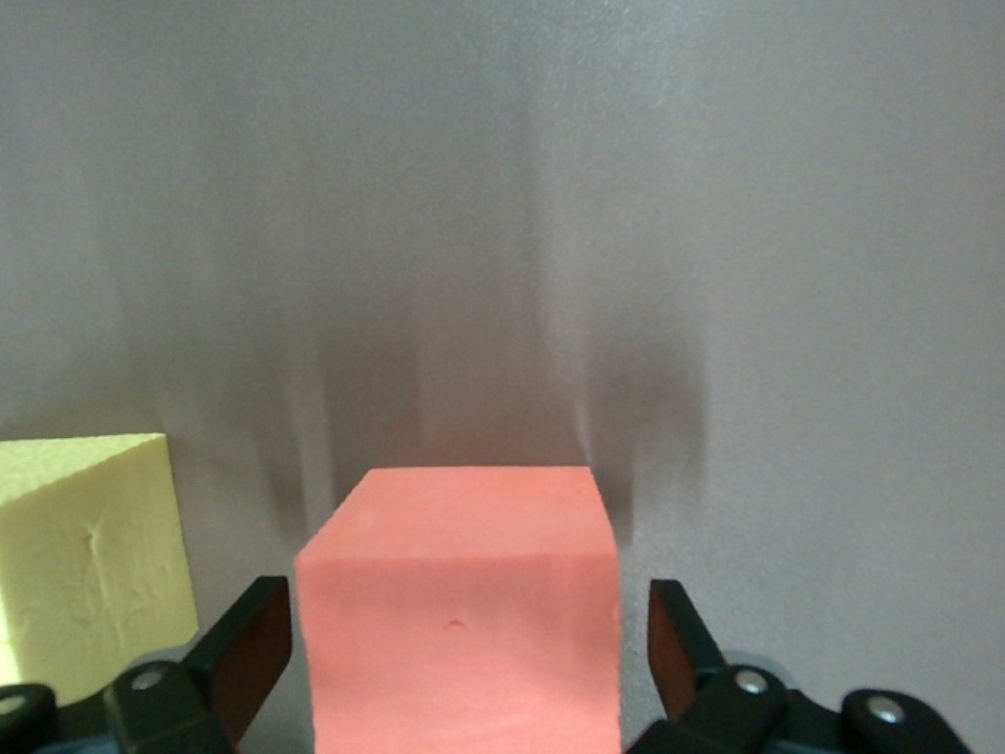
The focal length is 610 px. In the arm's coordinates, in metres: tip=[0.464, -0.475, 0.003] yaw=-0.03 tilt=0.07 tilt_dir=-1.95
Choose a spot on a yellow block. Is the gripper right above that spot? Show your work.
Yellow block: at (95, 550)
Going straight down, the gripper lands at: (469, 614)
Error right in the picture: about -0.086 m
Error up in the picture: about 0.028 m
Picture right, in the arm's axes = (cos(yaw), sin(yaw)) = (cos(-0.03), sin(-0.03)) = (1.000, -0.030)
Picture up, in the arm's axes = (-sin(yaw), cos(yaw)) = (0.030, 1.000)
Move = error right * picture right + error up * picture up = -0.086 * (1.000, -0.030) + 0.028 * (0.030, 1.000) = (-0.085, 0.031) m
New position = tip + move = (0.464, -0.475) + (-0.085, 0.031) = (0.379, -0.444) m
Length of the move = sqrt((-0.085)^2 + 0.031^2) = 0.090 m
Lined up (within 0.02 m)? 0.090 >= 0.02, so no
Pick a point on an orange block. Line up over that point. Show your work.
Orange block: at (457, 583)
Going straight down, the gripper lands at: (469, 614)
Error right in the picture: about 0.003 m
Error up in the picture: about 0.034 m
Picture right, in the arm's axes = (cos(yaw), sin(yaw)) = (cos(-0.03), sin(-0.03)) = (1.000, -0.030)
Picture up, in the arm's axes = (-sin(yaw), cos(yaw)) = (0.030, 1.000)
Move = error right * picture right + error up * picture up = 0.003 * (1.000, -0.030) + 0.034 * (0.030, 1.000) = (0.004, 0.034) m
New position = tip + move = (0.464, -0.475) + (0.004, 0.034) = (0.468, -0.441) m
Length of the move = sqrt(0.004^2 + 0.034^2) = 0.034 m
Lined up to begin with (within 0.02 m)? 0.034 >= 0.02, so no
